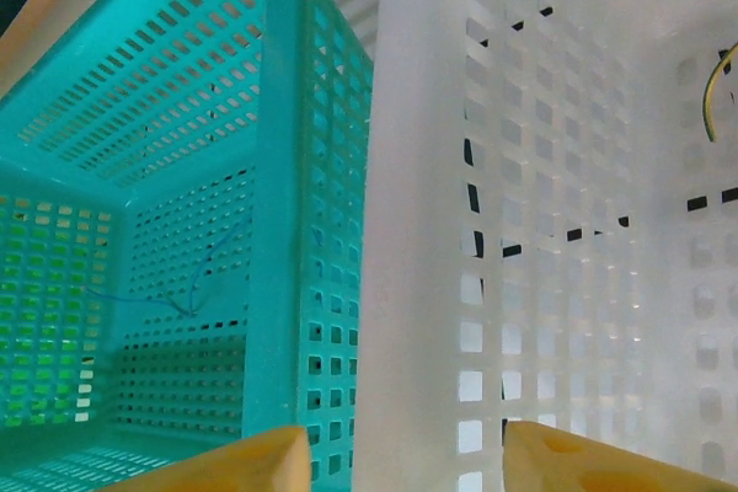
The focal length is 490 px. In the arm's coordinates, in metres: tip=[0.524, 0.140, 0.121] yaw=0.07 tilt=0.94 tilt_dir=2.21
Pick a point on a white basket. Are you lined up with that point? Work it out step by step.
White basket: pixel (635, 336)
Spot straight below the gripper: (407, 449)
Gap right in the picture ≈ 0.026 m
Gap up in the picture ≈ 0.030 m
Picture right, in the arm's axes = (cos(yaw), sin(yaw)) = (cos(0.07), sin(0.07)) = (0.998, 0.070)
Picture up, in the arm's axes = (-sin(yaw), cos(yaw)) = (-0.070, 0.998)
Move = gap right * picture right + gap up * picture up = 0.026 * (0.998, 0.070) + 0.030 * (-0.070, 0.998) = (0.024, 0.032) m
Target = tip + move = (0.524, 0.140) + (0.024, 0.032) = (0.548, 0.172) m
Distance to move = sqrt(0.024^2 + 0.032^2) = 0.040 m
Lined up (within 0.02 m)? 0.040 >= 0.02, so no
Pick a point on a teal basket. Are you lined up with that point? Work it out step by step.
Teal basket: pixel (185, 142)
Spot straight below the gripper: (407, 449)
Gap right in the picture ≈ -0.224 m
Gap up in the picture ≈ 0.182 m
Picture right, in the arm's axes = (cos(yaw), sin(yaw)) = (cos(0.07), sin(0.07)) = (0.998, 0.070)
Picture up, in the arm's axes = (-sin(yaw), cos(yaw)) = (-0.070, 0.998)
Move = gap right * picture right + gap up * picture up = -0.224 * (0.998, 0.070) + 0.182 * (-0.070, 0.998) = (-0.236, 0.166) m
Target = tip + move = (0.524, 0.140) + (-0.236, 0.166) = (0.288, 0.306) m
Distance to move = sqrt((-0.236)^2 + 0.166^2) = 0.289 m
Lined up (within 0.02 m)? 0.289 >= 0.02, so no
